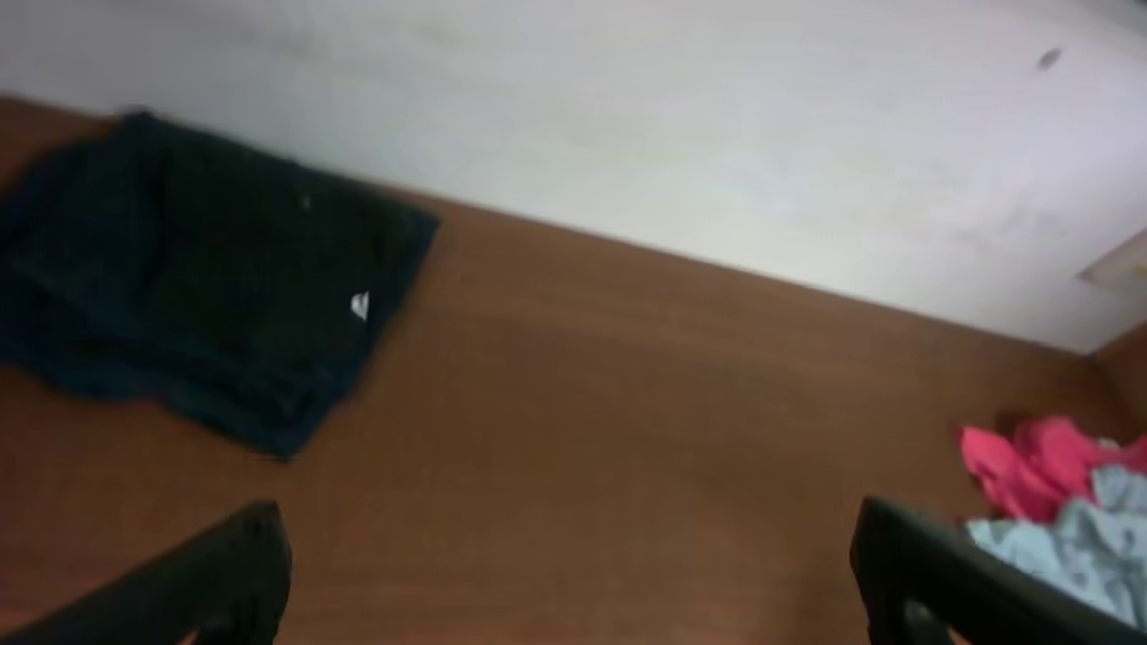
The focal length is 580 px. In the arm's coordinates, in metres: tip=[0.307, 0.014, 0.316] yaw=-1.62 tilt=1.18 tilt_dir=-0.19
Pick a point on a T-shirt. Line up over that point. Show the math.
T-shirt: at (189, 269)
Spot straight below the gripper: below the picture
Error right in the picture ~ -0.192 m
Error up in the picture ~ 0.255 m
Picture right, in the arm's axes = (cos(yaw), sin(yaw)) = (cos(-1.62), sin(-1.62)) = (-0.049, -0.999)
Picture up, in the arm's axes = (-sin(yaw), cos(yaw)) = (0.999, -0.049)
Move = error right * picture right + error up * picture up = -0.192 * (-0.049, -0.999) + 0.255 * (0.999, -0.049) = (0.264, 0.179) m
Target = tip + move = (0.307, 0.014) + (0.264, 0.179) = (0.571, 0.193) m
Distance to move = sqrt(0.264**2 + 0.179**2) = 0.319 m
Lined up before the move (within 0.02 m)? 0.319 >= 0.02, so no
